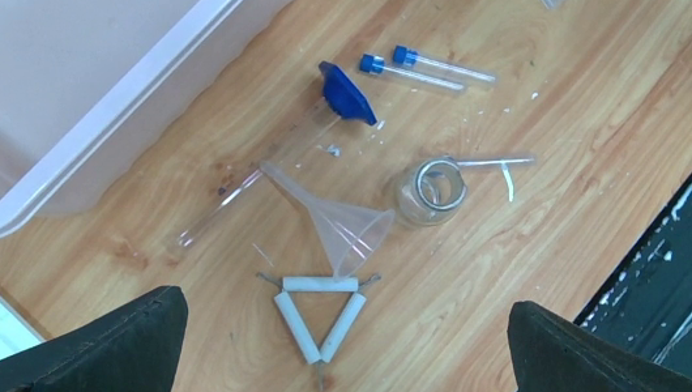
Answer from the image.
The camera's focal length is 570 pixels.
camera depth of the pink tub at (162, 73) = 28 centimetres
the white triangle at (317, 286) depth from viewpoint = 41 centimetres
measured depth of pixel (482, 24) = 46 centimetres
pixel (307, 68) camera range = 44 centimetres
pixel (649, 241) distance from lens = 45 centimetres
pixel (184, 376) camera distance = 40 centimetres
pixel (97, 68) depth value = 42 centimetres
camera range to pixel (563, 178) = 44 centimetres
